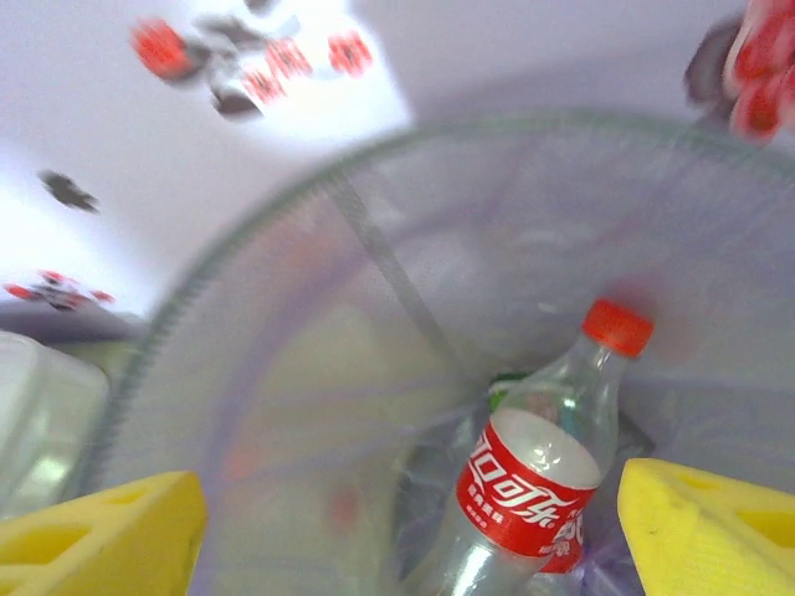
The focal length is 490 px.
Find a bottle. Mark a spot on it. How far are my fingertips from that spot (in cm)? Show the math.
Where the fingertips would meet: pixel (410, 488), depth ≈ 9.3 cm
Bottle: pixel (542, 456), depth ≈ 23.2 cm
Ahead = object depth − fingertip depth = 23.2 − 9.3 = 13.9 cm
Right of the fingertips ≈ 6.6 cm
Down from the fingertips ≈ 3.9 cm
Straight-line distance = √(ahead² + right² + down²) = √(13.9² + 6.6² + 3.9²) = 15.9 cm
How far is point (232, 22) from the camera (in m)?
0.231
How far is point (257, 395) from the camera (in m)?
0.213
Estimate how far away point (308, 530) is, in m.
0.253
